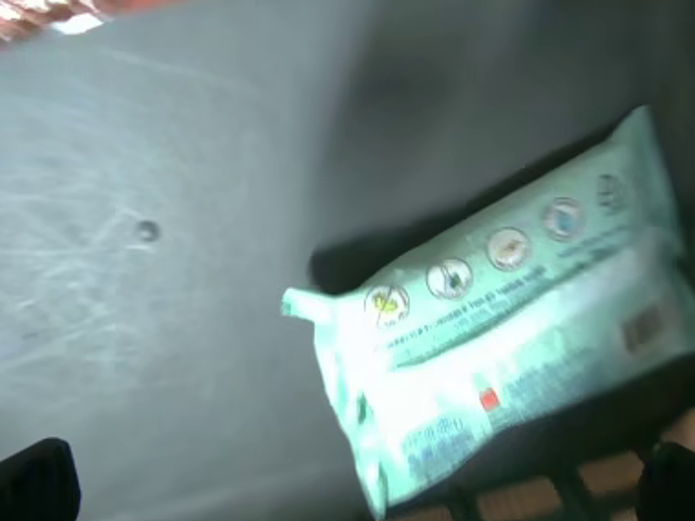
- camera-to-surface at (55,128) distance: 17.3 cm
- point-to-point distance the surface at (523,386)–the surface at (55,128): 15.8 cm
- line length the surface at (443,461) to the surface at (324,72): 12.4 cm
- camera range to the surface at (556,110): 18.3 cm
